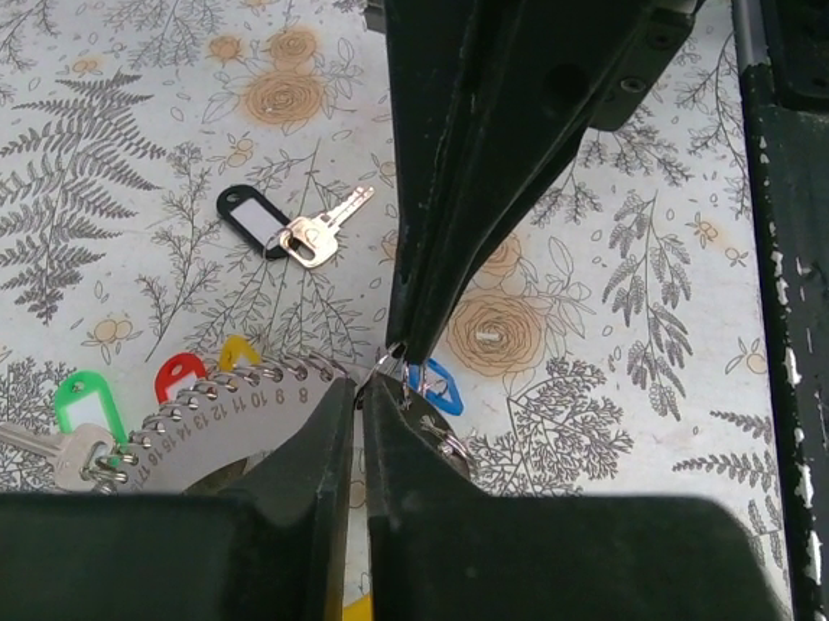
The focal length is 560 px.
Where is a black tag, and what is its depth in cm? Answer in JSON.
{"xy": [243, 207], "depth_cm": 26.2}
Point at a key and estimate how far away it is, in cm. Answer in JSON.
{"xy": [306, 239], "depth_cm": 25.0}
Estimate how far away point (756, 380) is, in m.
0.215
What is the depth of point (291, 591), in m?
0.051
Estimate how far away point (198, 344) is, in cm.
23.3
